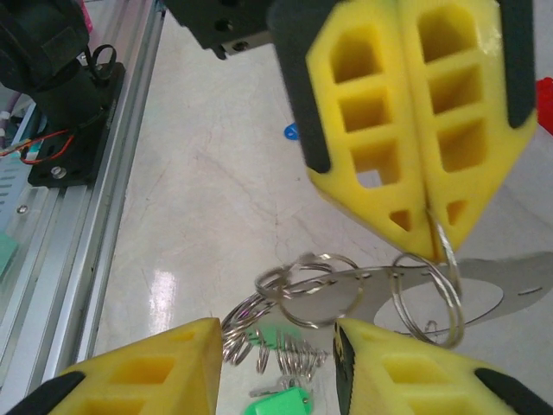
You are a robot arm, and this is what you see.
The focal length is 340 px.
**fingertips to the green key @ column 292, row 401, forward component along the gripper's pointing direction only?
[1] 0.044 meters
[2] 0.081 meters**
2

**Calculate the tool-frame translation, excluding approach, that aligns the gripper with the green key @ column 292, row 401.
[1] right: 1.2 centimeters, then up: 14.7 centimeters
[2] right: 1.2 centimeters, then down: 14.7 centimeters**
2

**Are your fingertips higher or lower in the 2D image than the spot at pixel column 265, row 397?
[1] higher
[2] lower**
1

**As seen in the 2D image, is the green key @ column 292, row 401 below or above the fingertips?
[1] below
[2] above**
1

